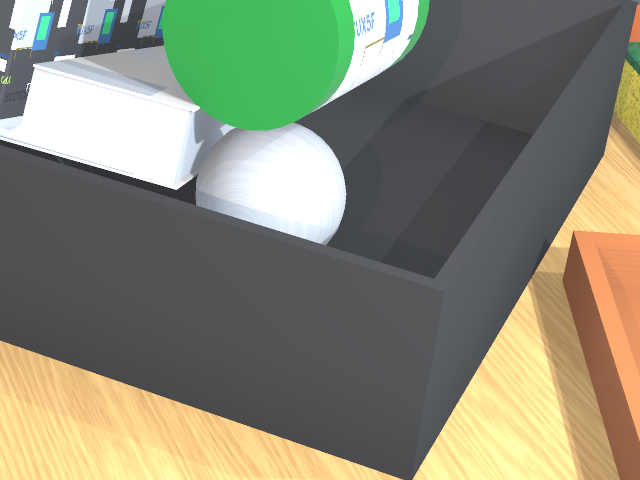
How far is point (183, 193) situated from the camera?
686mm

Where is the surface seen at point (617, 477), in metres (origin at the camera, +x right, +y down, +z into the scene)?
(0.099, 0.079, 0.564)

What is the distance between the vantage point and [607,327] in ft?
1.961

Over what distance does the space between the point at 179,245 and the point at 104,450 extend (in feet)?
0.233

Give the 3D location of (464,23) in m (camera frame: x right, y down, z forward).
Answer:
(0.064, -0.096, 0.752)

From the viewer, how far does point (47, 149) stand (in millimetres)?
613

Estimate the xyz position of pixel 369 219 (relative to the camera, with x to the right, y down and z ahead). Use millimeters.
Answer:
(20, -8, 684)

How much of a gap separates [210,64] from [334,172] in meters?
0.063

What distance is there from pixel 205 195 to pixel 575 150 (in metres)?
0.156

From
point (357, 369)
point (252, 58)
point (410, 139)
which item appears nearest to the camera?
point (357, 369)

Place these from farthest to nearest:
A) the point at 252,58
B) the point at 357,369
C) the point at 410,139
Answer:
the point at 410,139
the point at 252,58
the point at 357,369

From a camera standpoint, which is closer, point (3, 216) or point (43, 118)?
point (3, 216)

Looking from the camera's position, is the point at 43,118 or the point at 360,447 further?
the point at 43,118

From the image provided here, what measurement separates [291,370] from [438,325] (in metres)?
0.057

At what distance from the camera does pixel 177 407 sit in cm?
57.1

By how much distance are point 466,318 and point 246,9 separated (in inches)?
5.22

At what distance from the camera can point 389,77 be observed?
2.555 feet

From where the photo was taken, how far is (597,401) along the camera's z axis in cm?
59.9

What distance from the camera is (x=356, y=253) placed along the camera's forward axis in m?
0.661

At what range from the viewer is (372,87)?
78.5cm

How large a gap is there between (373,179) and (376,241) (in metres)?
0.050

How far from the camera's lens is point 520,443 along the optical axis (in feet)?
1.884

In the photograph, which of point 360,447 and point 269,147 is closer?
point 360,447
